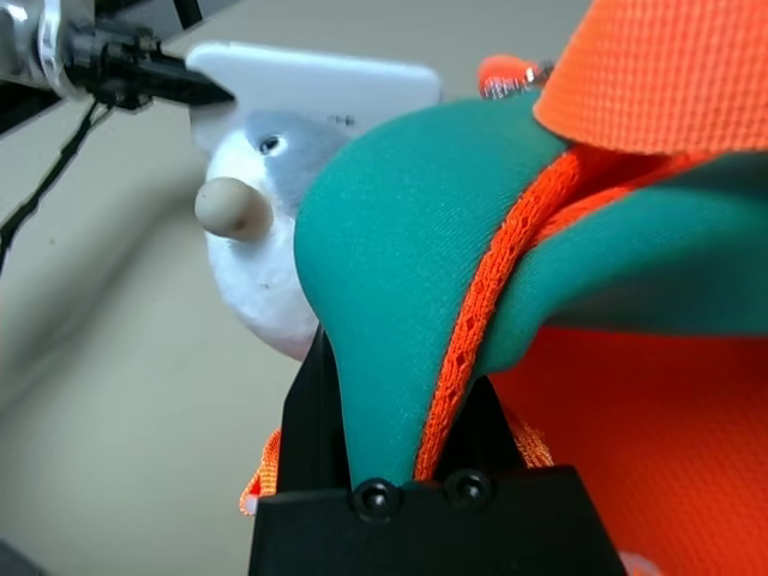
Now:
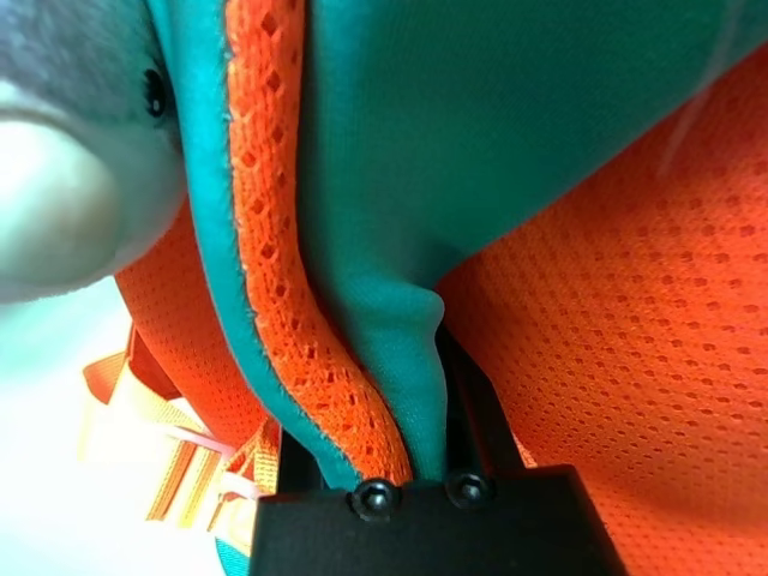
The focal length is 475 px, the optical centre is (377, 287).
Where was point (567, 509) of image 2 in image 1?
on the gripper
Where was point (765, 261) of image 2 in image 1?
out of view
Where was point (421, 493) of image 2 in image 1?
on the gripper
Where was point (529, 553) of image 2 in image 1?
on the gripper
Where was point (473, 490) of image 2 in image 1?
on the gripper
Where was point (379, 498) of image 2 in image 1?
on the gripper
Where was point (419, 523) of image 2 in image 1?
on the gripper
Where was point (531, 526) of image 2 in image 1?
on the gripper
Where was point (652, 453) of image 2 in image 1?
out of view
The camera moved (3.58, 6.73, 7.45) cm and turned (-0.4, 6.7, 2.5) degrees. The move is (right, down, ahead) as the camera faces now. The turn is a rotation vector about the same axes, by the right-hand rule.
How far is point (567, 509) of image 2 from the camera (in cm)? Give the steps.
Match in image 1: it moves with the camera, so can't triangulate
Depth ~ 6.7 cm
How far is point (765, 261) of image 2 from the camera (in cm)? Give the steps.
Match in image 1: out of view, so can't triangulate
Depth ~ 8.6 cm
